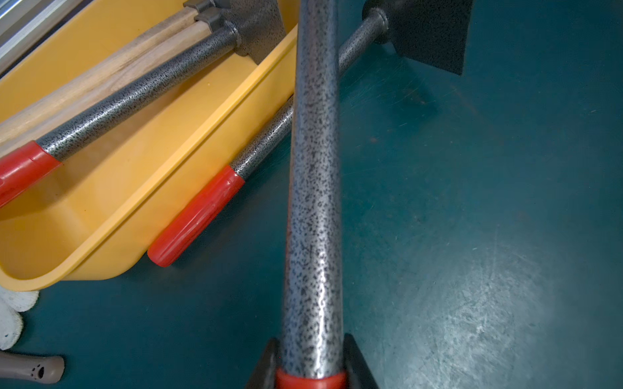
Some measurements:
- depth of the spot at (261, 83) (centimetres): 18.2
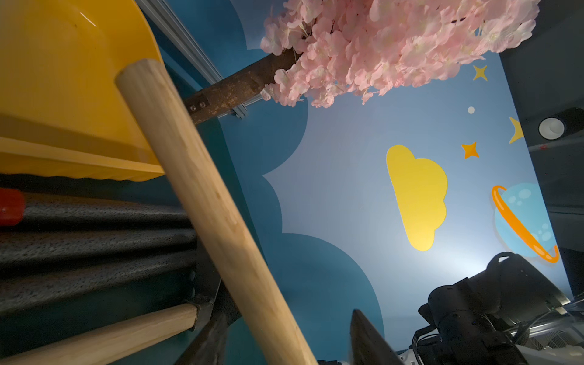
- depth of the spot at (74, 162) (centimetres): 14.1
